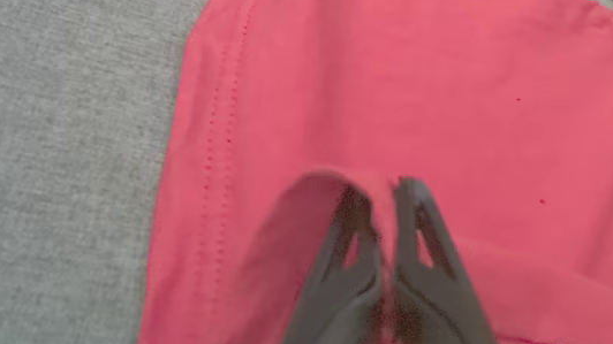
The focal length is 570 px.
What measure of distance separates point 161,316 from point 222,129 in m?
0.051

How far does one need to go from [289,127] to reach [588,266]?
0.110 m

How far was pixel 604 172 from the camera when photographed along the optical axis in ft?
0.683

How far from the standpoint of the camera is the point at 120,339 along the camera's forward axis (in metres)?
0.129

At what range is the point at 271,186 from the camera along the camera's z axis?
147mm

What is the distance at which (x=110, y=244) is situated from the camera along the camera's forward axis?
0.137m

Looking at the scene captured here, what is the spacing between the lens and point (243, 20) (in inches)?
6.82

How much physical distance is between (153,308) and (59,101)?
0.190 feet

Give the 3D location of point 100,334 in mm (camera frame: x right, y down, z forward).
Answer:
(-43, 35, 128)

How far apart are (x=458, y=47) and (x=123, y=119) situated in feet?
0.419

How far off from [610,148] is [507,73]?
53 millimetres

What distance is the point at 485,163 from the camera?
190mm

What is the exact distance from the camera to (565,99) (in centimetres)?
22.4

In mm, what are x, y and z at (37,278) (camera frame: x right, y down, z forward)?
(-57, 23, 129)

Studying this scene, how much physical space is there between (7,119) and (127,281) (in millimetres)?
48

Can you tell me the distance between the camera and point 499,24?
233mm

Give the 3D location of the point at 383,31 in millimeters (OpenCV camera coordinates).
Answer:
(28, -51, 204)

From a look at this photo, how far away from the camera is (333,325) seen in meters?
0.073
